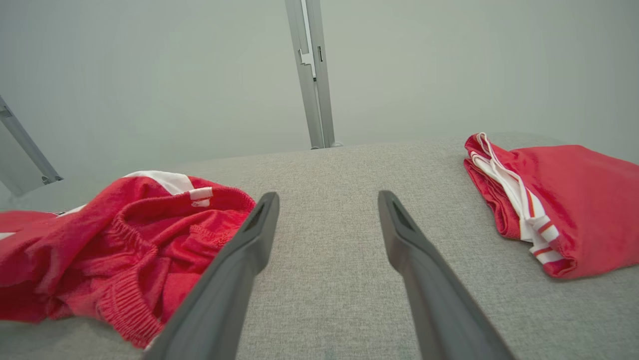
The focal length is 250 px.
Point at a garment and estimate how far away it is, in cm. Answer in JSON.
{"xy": [107, 261], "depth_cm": 19.8}
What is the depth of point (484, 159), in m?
0.297
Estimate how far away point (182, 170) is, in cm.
43.7
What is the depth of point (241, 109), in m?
0.712
